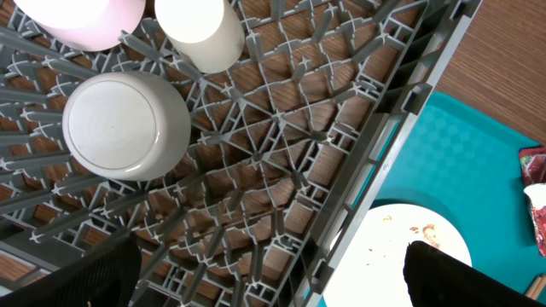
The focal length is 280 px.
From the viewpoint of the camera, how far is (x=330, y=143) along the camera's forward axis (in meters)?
0.337

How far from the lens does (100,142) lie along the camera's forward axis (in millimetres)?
252

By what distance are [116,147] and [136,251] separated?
19.1 centimetres

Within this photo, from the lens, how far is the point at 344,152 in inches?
13.36

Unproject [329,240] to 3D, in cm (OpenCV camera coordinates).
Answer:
(5.7, 8.9, 28.4)

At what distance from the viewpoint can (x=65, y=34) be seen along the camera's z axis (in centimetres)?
25.7

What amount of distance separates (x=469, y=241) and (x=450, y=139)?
0.138 m

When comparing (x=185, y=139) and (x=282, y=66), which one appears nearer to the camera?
(x=185, y=139)

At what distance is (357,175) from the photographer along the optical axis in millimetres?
293

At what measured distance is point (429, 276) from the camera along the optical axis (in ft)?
0.267

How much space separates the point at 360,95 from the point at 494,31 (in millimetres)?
188

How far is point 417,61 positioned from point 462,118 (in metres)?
0.118

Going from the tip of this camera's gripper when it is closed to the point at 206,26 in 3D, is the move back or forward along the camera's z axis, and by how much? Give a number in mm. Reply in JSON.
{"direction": "forward", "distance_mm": 131}

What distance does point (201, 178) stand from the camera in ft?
1.105

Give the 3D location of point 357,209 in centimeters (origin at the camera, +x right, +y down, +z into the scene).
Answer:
(7.7, 5.1, 25.6)

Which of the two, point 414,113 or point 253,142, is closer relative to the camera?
point 414,113

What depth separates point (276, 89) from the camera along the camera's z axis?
1.107 feet

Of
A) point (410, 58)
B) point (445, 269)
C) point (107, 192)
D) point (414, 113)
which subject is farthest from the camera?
point (107, 192)

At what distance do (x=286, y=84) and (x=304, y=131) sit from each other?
0.061 m

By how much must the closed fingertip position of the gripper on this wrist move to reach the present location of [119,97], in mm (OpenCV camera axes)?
(-138, -85, 153)

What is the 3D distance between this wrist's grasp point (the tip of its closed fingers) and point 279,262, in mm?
285

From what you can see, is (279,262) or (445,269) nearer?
(445,269)

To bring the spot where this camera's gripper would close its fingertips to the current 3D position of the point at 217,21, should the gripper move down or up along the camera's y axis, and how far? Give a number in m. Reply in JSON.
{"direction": "up", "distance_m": 0.142}

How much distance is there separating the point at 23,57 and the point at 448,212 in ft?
1.849

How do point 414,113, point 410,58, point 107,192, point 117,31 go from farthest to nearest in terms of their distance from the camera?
1. point 107,192
2. point 410,58
3. point 117,31
4. point 414,113

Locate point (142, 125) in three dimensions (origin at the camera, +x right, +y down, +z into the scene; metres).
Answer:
(-0.119, -0.026, 0.251)

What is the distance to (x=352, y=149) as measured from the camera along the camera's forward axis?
33.5 centimetres
